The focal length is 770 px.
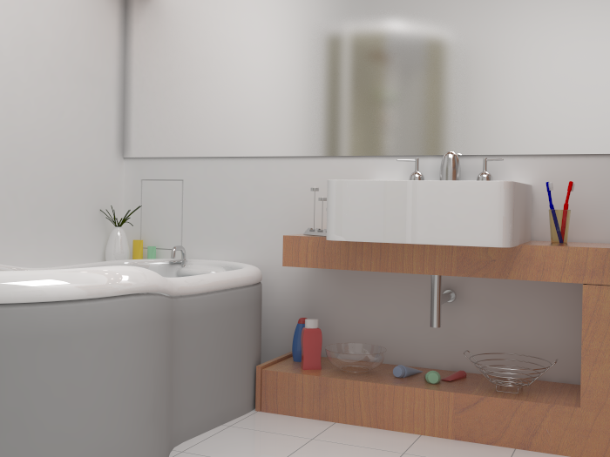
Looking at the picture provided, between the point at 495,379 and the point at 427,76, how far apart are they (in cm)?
123

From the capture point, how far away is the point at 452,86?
10.2 feet

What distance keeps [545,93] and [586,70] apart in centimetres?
17

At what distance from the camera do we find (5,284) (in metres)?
1.89

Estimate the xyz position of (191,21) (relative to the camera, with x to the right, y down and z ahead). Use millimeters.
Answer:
(-535, -975, 3594)

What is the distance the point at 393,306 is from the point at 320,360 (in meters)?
0.39

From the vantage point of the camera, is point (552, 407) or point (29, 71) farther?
point (29, 71)

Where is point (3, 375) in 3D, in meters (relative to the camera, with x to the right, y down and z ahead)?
(-0.74, 0.36, 1.89)

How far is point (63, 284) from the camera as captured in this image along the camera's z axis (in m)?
1.96

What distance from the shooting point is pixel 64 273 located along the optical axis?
1996 mm

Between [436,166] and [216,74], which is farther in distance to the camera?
[216,74]

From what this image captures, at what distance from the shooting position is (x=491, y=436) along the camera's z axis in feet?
9.03

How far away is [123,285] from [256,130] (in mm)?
1519

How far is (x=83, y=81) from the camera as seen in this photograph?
3.47 metres

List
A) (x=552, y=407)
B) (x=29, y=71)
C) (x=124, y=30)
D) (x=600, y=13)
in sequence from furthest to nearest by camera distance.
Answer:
(x=124, y=30) > (x=29, y=71) > (x=600, y=13) > (x=552, y=407)

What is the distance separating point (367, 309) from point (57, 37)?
1.78 meters

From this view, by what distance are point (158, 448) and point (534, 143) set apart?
179 cm

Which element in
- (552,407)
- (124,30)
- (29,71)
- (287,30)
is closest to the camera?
(552,407)

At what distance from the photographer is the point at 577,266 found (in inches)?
103

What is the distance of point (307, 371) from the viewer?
3.09m

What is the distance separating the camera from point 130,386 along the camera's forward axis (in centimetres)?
214

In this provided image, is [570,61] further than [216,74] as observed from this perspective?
No

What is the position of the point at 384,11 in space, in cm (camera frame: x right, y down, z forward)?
(33, -91, 322)
